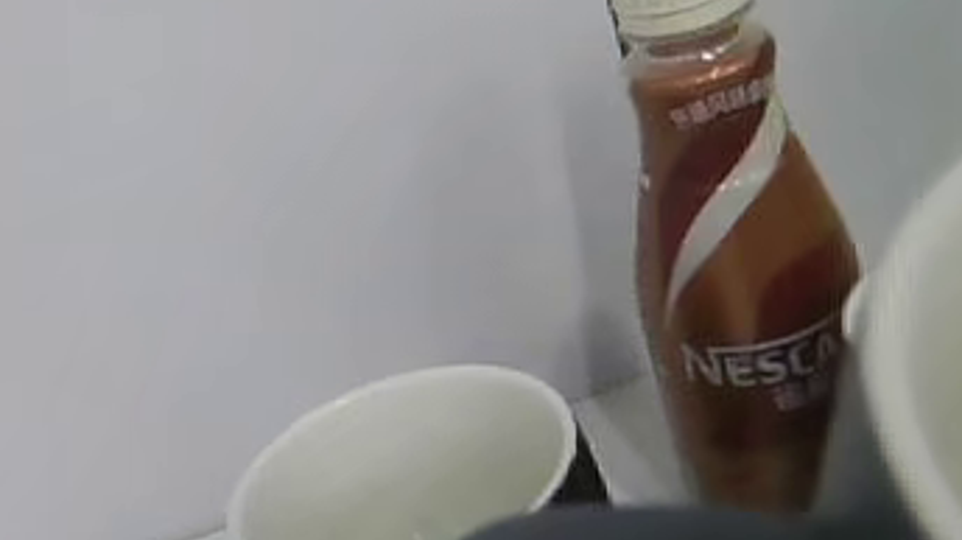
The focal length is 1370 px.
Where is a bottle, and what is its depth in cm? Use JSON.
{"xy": [745, 250], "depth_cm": 33.6}
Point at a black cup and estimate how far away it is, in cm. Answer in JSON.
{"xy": [420, 460], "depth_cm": 33.4}
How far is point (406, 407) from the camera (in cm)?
33.4
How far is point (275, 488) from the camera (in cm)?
31.9
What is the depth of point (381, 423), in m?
0.335
